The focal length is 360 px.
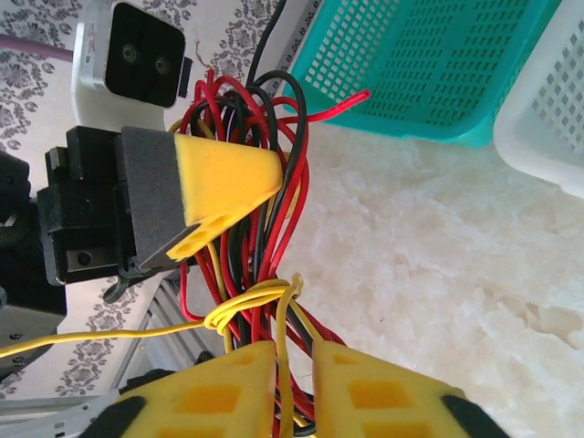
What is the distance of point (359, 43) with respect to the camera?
18.94 inches

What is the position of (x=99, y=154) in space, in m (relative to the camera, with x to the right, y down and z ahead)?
(-0.085, -0.030, 0.157)

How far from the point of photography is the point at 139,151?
5.53 inches

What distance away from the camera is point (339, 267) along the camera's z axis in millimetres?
451

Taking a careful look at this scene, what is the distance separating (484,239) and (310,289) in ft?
0.713

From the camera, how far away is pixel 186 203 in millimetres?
128

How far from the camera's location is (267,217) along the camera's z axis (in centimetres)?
14.3

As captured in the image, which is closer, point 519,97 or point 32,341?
point 32,341

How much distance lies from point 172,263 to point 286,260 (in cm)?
36.2

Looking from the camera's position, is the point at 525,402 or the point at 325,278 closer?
the point at 525,402

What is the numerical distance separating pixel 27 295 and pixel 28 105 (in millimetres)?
416

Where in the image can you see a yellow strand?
(283,365)

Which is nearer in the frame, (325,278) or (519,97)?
(519,97)

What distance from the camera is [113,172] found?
0.161 m

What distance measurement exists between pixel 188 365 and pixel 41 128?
0.431m

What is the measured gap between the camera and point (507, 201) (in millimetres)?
342

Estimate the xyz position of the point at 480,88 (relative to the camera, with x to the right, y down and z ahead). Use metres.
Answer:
(0.203, -0.145, 0.384)

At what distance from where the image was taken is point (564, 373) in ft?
0.917
